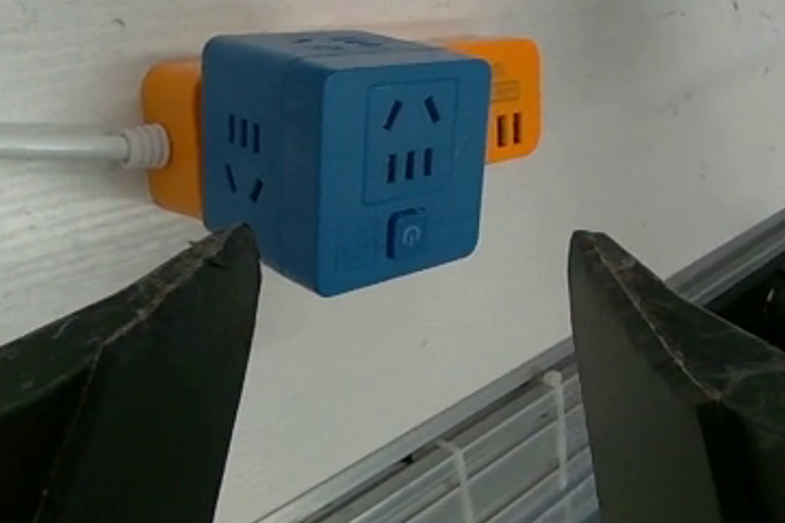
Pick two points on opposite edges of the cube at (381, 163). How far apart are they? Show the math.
True span ~ 8.1 cm
Edge pixels: (202, 163), (484, 163)
Span in the image = 484 - 202 = 282 px
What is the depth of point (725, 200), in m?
0.549
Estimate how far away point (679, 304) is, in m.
0.105
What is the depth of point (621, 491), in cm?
10.7
